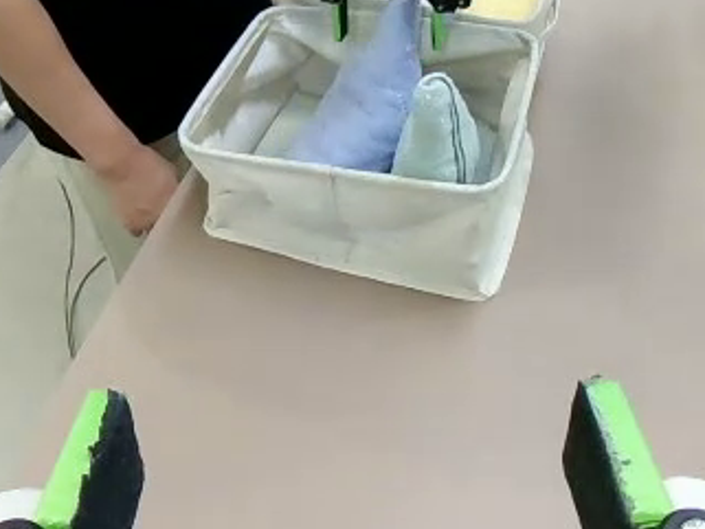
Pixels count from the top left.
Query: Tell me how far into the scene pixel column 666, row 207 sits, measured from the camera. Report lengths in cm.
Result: 74.3 cm
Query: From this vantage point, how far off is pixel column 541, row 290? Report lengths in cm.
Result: 69.3 cm
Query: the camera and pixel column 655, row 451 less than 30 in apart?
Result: yes
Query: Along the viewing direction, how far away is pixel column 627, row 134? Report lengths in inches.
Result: 31.5 in
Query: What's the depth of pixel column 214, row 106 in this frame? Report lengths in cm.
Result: 70.8 cm
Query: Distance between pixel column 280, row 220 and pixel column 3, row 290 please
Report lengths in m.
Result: 1.358 m
